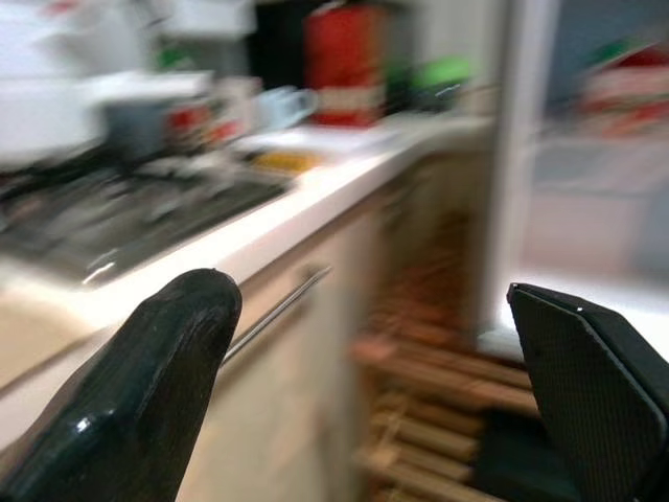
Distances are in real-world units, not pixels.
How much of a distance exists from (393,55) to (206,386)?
100.1cm

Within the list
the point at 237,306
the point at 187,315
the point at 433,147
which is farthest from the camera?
the point at 433,147

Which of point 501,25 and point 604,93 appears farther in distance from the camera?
point 604,93

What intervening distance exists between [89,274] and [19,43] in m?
0.35

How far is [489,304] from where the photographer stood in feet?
1.49

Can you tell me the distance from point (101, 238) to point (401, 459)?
1.433 feet

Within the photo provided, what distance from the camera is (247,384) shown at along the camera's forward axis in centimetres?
43.6

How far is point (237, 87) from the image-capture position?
833mm

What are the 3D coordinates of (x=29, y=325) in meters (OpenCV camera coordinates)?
(-0.182, 0.044, 0.252)

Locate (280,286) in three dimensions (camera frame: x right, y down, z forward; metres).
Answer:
(-0.061, 0.038, 0.463)

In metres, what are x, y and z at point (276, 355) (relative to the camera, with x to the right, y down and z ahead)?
(-0.068, 0.117, 0.477)

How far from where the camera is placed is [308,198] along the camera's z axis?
491mm

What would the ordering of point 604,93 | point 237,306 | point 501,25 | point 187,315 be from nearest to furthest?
1. point 187,315
2. point 237,306
3. point 501,25
4. point 604,93

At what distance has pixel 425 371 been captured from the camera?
0.47 m

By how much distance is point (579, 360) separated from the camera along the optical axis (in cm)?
7.5

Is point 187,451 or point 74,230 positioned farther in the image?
point 74,230

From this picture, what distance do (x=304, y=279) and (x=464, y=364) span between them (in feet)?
0.67

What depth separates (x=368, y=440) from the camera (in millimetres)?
549

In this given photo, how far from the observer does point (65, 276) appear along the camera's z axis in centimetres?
31.2

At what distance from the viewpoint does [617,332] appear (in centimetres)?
7.2

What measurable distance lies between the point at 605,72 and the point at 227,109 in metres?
0.60

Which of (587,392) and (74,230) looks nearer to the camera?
(587,392)
